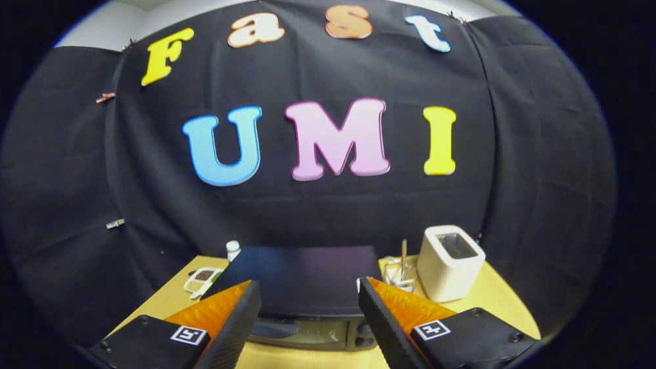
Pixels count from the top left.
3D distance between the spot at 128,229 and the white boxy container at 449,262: 1.158m
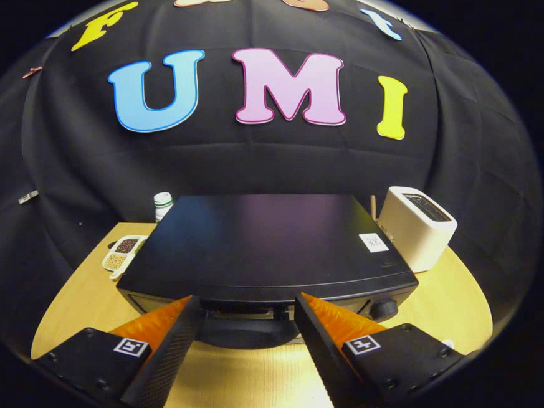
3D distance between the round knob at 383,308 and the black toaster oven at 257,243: 0.173m
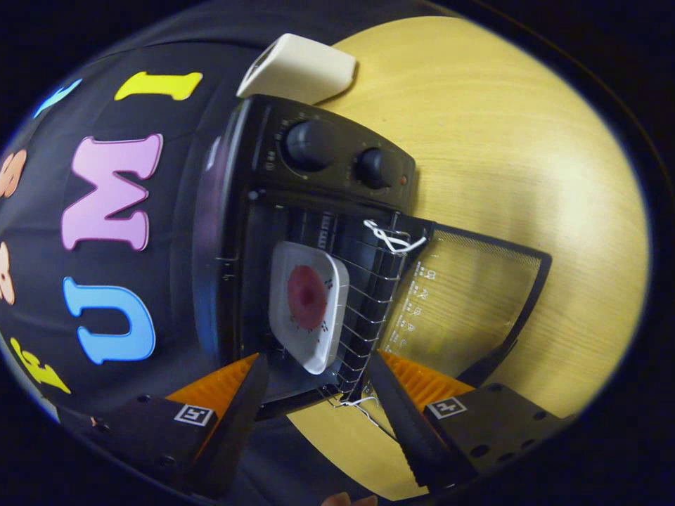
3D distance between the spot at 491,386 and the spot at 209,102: 0.847m
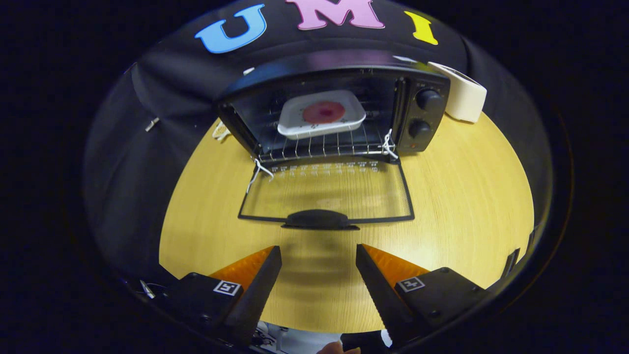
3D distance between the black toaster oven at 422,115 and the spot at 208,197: 0.488m
